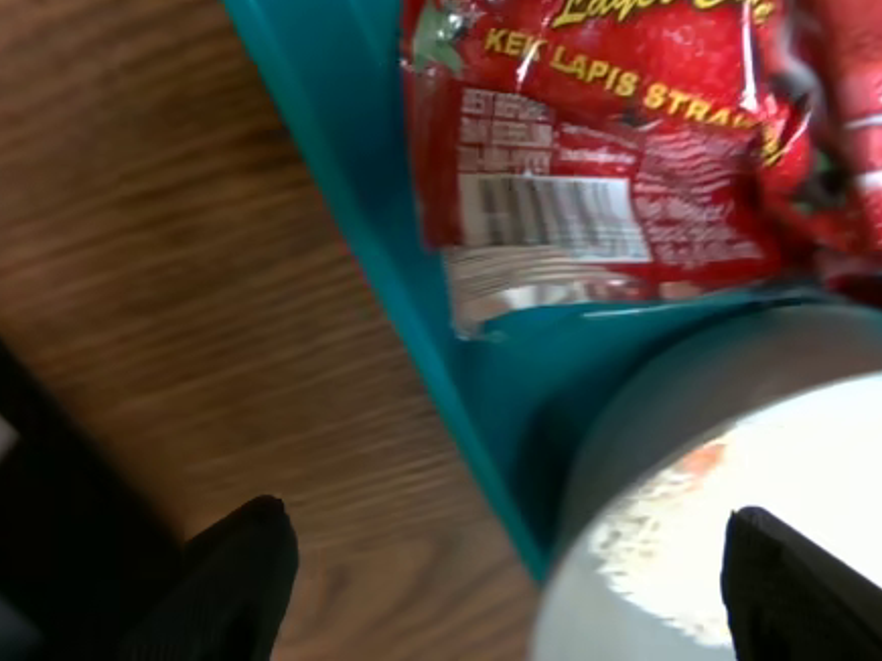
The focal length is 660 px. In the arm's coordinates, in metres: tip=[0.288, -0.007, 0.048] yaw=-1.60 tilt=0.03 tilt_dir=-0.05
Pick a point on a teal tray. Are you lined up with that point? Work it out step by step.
Teal tray: at (524, 384)
Going straight down, the gripper lands at: (507, 357)
Error right in the picture ≈ 0.004 m
Error up in the picture ≈ -0.008 m
Picture right, in the arm's axes = (cos(yaw), sin(yaw)) = (cos(-1.60), sin(-1.60)) = (-0.029, -1.000)
Picture up, in the arm's axes = (-sin(yaw), cos(yaw)) = (1.000, -0.029)
Move = error right × picture right + error up × picture up = 0.004 × (-0.029, -1.000) + (-0.008) × (1.000, -0.029) = (-0.008, -0.004) m
Goal = tip + move = (0.288, -0.007) + (-0.008, -0.004) = (0.280, -0.011) m
Length of the move = √((-0.008)² + (-0.004)²) = 0.009 m
Lined up (within 0.02 m)? 0.009 < 0.02, so yes
